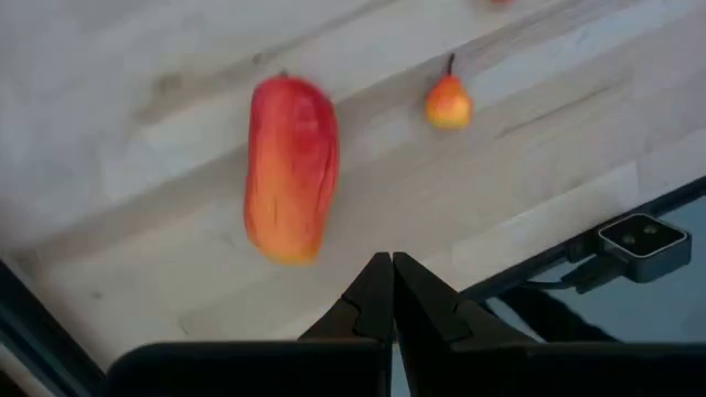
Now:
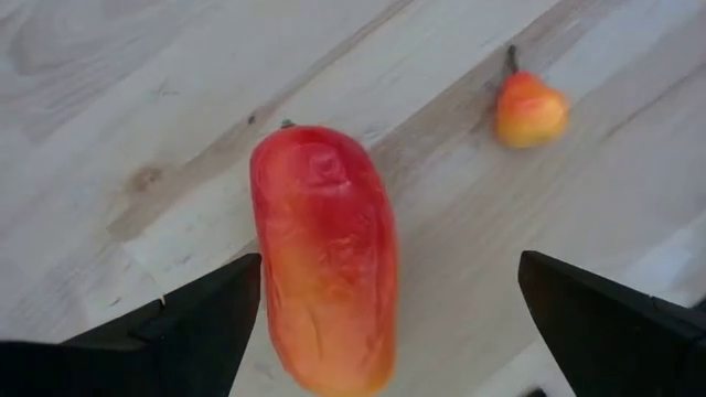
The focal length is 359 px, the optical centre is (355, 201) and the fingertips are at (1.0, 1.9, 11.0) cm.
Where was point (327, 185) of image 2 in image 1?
[302, 121]
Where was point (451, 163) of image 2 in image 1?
[391, 126]
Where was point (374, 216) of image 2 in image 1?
[327, 148]
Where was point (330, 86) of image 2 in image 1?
[318, 50]
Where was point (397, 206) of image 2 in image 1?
[345, 147]
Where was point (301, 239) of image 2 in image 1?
[278, 152]
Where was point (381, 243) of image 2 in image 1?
[327, 165]
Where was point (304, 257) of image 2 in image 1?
[277, 163]
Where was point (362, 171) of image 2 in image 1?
[327, 117]
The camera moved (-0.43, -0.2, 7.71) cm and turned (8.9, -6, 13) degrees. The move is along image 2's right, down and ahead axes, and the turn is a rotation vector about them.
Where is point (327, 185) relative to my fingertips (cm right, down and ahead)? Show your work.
Match in image 1: (302, 121)
Lens distortion: small
With the camera's turn undone = (302, 121) rotated by (-8.9, 6, -13) degrees = (331, 187)
Disparity in x = 331 - 327 = 4 px, too small to triangulate
Depth: about 13.0 cm
Right of the camera = (x - centre x) * depth / focal length = (327 - 355) * 13.0 / 359 = -1.0 cm
Down from the camera = (y - centre y) * depth / focal length = (185 - 201) * 13.0 / 359 = -0.6 cm
Offset = (right, down, depth) - fingertips = (-1.0, -0.6, 13.0) - (1.0, 1.9, 11.0) = (-2.0, -2.5, 2.0) cm
If I closed now, would that point be between the fingertips? no
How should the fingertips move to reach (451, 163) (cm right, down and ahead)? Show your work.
Match in image 1: (391, 126)
Lens distortion: small
With the camera's turn undone = (391, 126) rotated by (-8.9, 6, -13) degrees = (417, 171)
Disparity in x = 417 - 451 = -34 px
Pixels from centre = 417 - 355 = 62 px
Depth = (focal length * move right - pixels from centre * move ahead) / disparity = (359 * (-0.43) - 62 * 7.71) / (-34) = (-154.37 - 478.02) / (-34) = -632.39 / (-34) = 18.6 cm
Right of the camera = (x - centre x) * depth / focal length = (451 - 355) * 18.6 / 359 = 5.0 cm
Down from the camera = (y - centre y) * depth / focal length = (163 - 201) * 18.6 / 359 = -2.0 cm
Offset = (right, down, depth) - fingertips = (5.0, -2.0, 18.6) - (1.0, 1.9, 11.0) = (4.0, -3.9, 7.6) cm
If I closed now, would that point be between the fingertips? no
